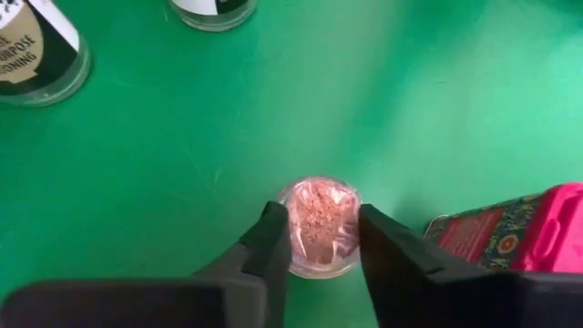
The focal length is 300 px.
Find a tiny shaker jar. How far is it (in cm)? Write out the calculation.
Position in the image: (319, 226)
Endpoints: (319, 177), (319, 278)
Size in pixels = 278 - 177 = 101 px
Physical size ≈ 3.6 cm
Distance = focal length · physical size / size in pixels = 300 · 3.6 / 101 = 10.7 cm
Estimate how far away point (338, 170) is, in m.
0.165
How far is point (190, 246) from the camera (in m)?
0.145
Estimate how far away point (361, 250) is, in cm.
9.7
